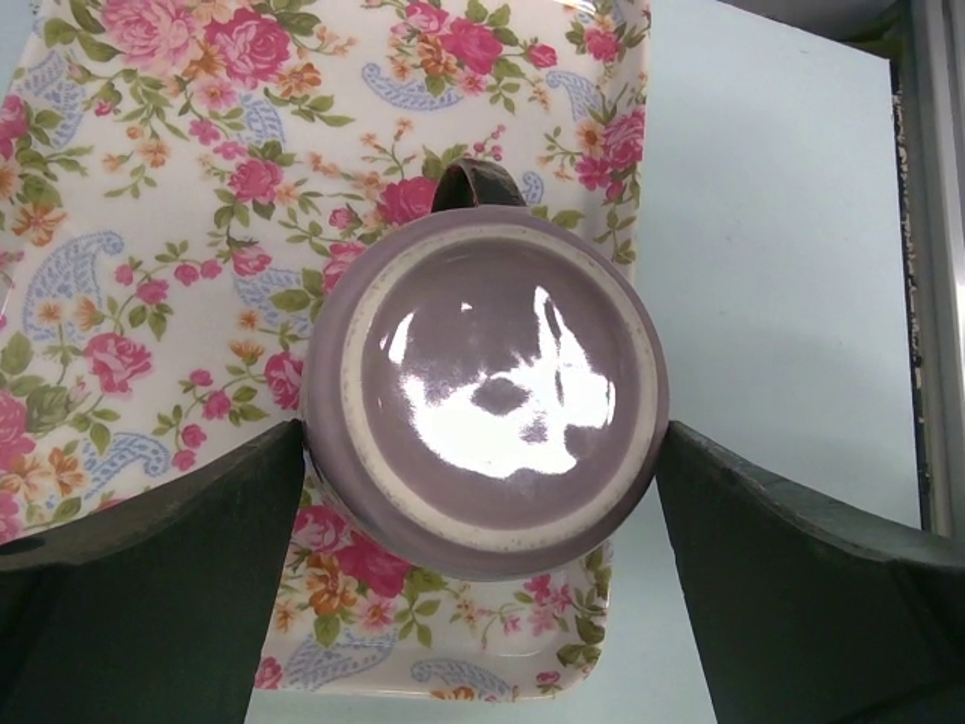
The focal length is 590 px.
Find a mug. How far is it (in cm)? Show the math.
Pixel: (484, 377)
Endpoints: (345, 273), (625, 517)
Apparent size = √((625 − 345)² + (517 − 273)²) = 371 px
Real size ≈ 7.9 cm
Distance from the camera = focal length × real size / apparent size = 590 × 7.9 / 371 = 12.6 cm
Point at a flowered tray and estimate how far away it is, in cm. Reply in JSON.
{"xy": [205, 154], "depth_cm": 20.3}
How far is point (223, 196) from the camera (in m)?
0.202
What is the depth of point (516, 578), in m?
0.124
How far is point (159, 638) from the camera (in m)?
0.084
